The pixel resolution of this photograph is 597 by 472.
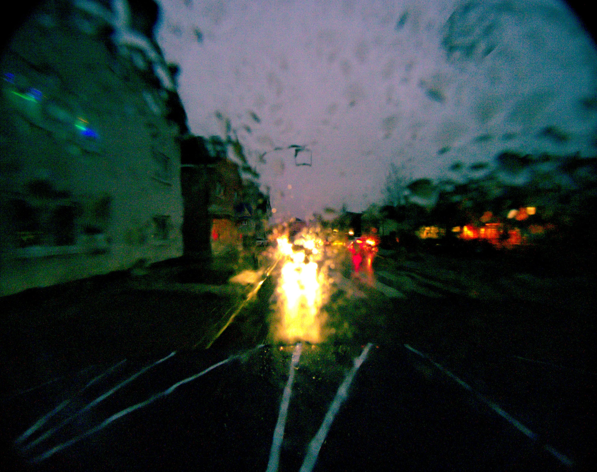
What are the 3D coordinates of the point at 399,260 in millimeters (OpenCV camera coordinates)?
(6280, 1361, 13194)

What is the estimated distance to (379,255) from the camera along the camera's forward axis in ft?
57.2

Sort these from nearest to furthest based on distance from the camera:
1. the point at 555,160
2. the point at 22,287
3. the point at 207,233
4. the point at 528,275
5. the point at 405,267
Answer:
the point at 22,287 < the point at 528,275 < the point at 405,267 < the point at 207,233 < the point at 555,160

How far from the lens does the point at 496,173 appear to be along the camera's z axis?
28072 millimetres

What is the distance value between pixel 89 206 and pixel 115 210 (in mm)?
904

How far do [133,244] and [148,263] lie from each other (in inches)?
43.8

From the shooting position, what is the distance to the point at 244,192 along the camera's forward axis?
24.1 meters

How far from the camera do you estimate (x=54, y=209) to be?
4.87m

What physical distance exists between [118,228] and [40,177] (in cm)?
243

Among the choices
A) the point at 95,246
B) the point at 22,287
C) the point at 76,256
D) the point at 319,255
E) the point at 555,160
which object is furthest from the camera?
the point at 555,160

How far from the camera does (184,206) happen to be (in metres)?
15.1

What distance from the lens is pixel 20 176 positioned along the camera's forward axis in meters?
4.18

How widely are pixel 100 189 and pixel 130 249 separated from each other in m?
2.16

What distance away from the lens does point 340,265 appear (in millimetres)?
12045

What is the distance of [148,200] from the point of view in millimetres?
8251

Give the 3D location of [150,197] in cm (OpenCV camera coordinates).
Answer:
(-597, -164, 840)

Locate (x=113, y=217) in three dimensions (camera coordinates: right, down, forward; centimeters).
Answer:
(-577, -64, 648)

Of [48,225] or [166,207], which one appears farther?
[166,207]

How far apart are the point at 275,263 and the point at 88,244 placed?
28.8ft

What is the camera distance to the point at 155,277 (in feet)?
25.8

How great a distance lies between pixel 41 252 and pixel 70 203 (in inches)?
50.8

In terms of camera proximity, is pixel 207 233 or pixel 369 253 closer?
pixel 207 233

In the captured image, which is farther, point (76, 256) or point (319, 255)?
point (319, 255)
